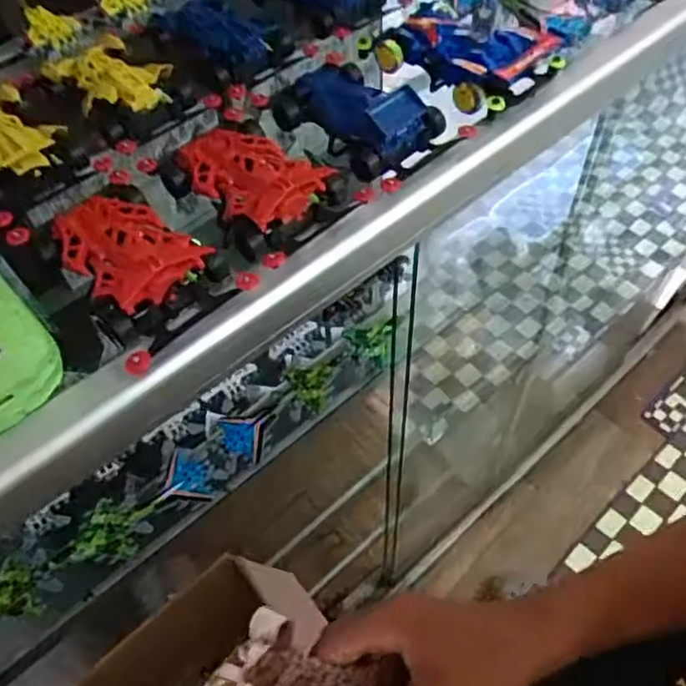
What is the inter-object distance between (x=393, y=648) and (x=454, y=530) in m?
1.043

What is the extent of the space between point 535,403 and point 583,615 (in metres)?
1.271

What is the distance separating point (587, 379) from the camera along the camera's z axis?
61.90 inches

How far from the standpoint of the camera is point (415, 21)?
0.495 metres

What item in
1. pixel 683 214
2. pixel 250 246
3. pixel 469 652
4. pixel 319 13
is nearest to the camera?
pixel 469 652

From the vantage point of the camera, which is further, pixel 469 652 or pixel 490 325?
pixel 490 325

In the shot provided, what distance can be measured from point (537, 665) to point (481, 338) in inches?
54.66

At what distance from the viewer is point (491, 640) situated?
1.102 feet

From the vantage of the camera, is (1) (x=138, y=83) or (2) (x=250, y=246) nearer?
(2) (x=250, y=246)

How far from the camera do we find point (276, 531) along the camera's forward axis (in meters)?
1.313

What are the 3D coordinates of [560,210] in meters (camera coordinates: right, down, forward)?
(0.666, -0.405, 1.939)

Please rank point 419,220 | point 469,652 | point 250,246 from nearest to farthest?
1. point 469,652
2. point 250,246
3. point 419,220

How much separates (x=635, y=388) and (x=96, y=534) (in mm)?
1393

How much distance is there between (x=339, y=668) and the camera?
1.146 ft

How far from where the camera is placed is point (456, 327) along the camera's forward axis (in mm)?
1693

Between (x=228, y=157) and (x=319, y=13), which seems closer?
(x=228, y=157)

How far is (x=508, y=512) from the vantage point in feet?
4.684

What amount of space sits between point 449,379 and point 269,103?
1.237 m

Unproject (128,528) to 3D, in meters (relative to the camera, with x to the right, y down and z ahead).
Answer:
(-0.183, 0.159, 0.541)

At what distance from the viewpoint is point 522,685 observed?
328mm

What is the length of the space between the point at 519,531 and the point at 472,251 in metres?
0.779

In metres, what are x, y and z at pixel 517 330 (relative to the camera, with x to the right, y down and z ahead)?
(0.466, -0.032, 1.698)

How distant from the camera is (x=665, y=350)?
1.643 meters
